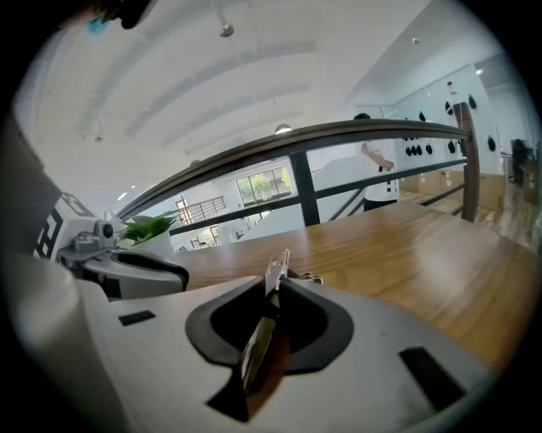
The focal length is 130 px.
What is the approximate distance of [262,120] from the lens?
14.264 ft

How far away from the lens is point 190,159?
520.4 cm

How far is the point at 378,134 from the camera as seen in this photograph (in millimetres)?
354

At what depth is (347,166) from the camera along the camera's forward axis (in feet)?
5.956

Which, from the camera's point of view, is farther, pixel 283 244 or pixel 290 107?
pixel 290 107

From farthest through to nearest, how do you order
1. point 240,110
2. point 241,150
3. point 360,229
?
point 240,110 > point 241,150 > point 360,229

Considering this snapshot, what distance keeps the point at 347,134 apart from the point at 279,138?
0.239 metres

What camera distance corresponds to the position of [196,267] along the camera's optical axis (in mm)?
280

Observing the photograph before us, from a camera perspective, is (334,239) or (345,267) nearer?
(345,267)

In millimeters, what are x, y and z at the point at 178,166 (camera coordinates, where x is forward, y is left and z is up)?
(4704, 4178, 2107)

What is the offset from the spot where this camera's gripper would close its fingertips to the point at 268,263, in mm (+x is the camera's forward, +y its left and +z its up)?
(125, 0, -41)

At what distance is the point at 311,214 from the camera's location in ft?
1.513

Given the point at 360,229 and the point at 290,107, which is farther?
the point at 290,107

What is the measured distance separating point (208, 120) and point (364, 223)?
5.110 metres

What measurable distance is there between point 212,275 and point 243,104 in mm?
4738

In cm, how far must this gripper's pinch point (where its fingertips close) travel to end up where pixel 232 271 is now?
15.8

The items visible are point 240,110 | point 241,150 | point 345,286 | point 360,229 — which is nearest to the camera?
point 345,286

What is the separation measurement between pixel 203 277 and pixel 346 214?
2.155 m

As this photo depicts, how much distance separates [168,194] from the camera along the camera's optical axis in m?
0.464

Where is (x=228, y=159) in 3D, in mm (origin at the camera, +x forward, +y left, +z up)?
(407, 153, 187)

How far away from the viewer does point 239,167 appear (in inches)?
16.80

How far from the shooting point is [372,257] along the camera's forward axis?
0.156 metres

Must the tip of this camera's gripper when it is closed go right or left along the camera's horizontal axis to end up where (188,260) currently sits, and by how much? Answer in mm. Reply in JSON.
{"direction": "left", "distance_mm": 246}

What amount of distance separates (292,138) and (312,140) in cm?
6.9

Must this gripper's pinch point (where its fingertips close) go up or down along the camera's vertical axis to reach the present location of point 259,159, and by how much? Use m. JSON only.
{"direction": "up", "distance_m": 0.238}

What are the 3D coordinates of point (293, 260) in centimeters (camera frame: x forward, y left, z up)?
(21.6, -3.7, -8.4)

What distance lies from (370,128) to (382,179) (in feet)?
0.662
